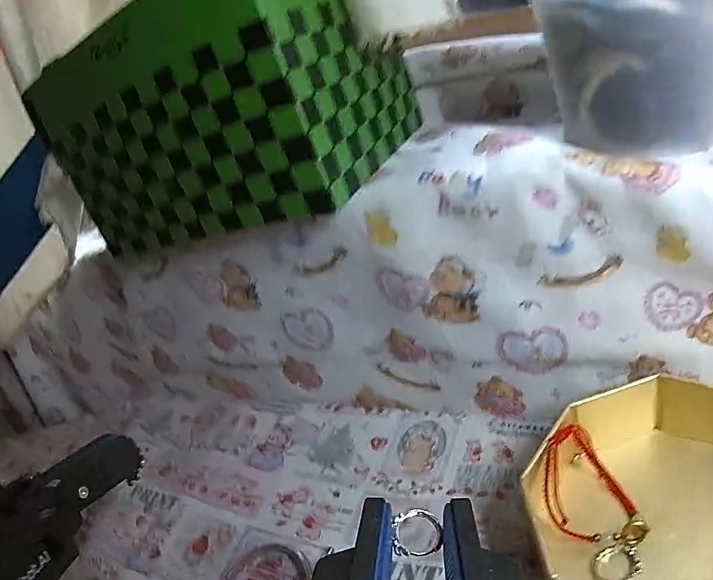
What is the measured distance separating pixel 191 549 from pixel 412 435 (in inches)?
5.83

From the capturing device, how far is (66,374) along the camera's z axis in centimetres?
47.2

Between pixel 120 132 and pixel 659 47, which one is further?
pixel 120 132

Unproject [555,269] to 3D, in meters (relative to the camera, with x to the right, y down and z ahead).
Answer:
(0.088, -0.011, 0.210)

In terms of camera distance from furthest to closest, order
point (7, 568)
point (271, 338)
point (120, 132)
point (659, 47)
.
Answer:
1. point (271, 338)
2. point (120, 132)
3. point (659, 47)
4. point (7, 568)

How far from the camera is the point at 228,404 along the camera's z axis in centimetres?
36.3

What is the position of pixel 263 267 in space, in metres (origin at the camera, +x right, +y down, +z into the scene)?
(-0.053, -0.014, 0.281)

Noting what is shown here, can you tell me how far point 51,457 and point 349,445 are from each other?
0.33 metres

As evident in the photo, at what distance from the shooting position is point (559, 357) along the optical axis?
0.23 meters

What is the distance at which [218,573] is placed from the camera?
23.1cm

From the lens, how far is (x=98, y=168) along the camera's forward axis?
0.829 feet

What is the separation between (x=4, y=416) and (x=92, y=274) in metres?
0.46

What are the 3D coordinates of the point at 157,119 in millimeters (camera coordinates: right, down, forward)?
(-96, -85, 218)

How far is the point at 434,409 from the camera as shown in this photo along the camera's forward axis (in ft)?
0.96

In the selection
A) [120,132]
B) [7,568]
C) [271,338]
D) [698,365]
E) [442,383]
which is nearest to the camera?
[7,568]

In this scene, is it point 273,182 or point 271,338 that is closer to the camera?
point 273,182

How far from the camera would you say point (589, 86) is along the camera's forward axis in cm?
18.0

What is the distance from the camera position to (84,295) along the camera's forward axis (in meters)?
0.37

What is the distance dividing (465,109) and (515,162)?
110 millimetres

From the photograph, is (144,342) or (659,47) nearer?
(659,47)

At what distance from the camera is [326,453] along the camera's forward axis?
287 mm

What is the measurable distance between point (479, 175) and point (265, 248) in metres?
0.12

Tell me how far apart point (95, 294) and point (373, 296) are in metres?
0.25
